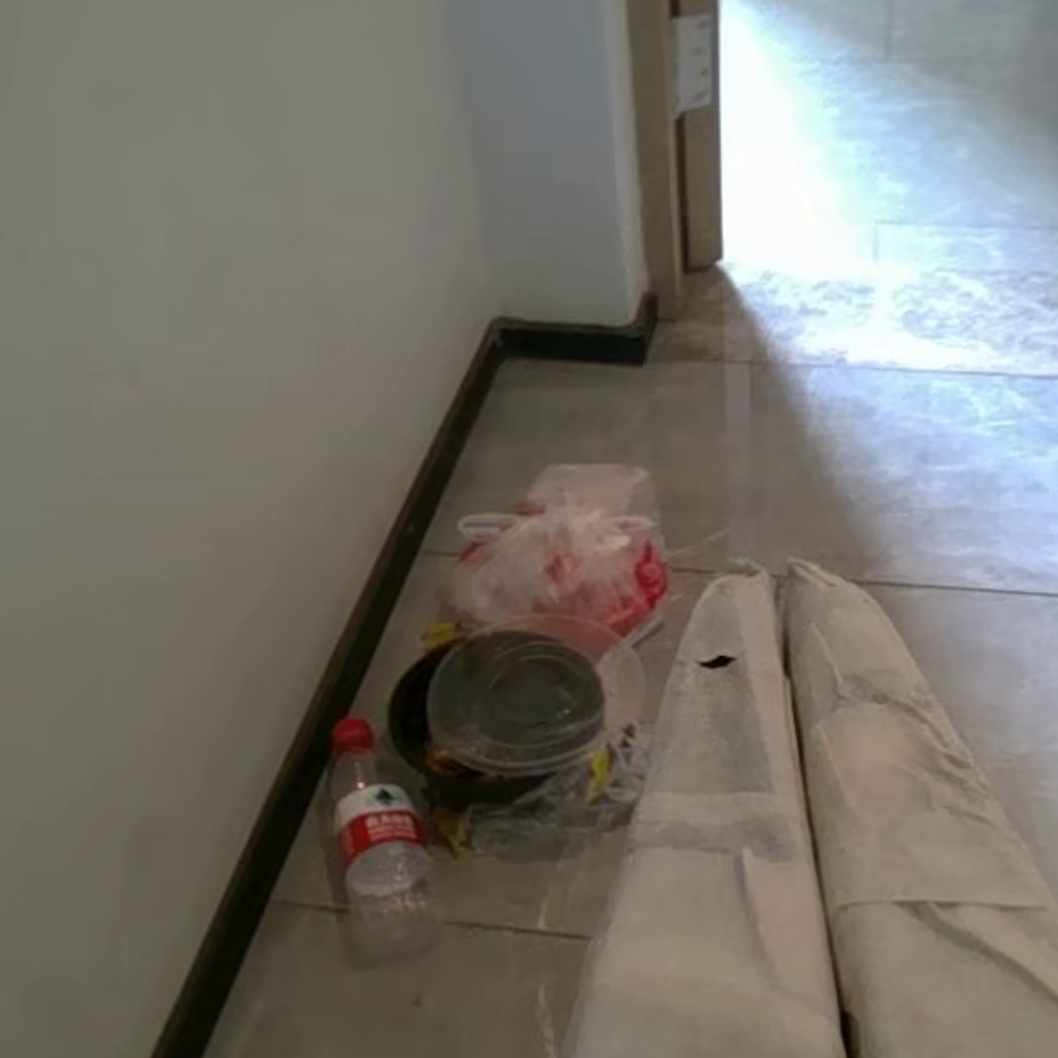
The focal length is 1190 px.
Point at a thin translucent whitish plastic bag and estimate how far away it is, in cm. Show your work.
Position in the image: (564, 558)
Opposite edges: (469, 541), (662, 553)
Size in pixels = √((662 - 469)² + (553 - 541)²) = 193 px
Physical size ≈ 17.2 cm
Depth = focal length × physical size / size in pixels = 1190 × 17.2 / 193 = 106.1 cm
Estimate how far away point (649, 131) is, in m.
1.314
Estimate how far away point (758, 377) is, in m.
1.387
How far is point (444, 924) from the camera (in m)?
0.895
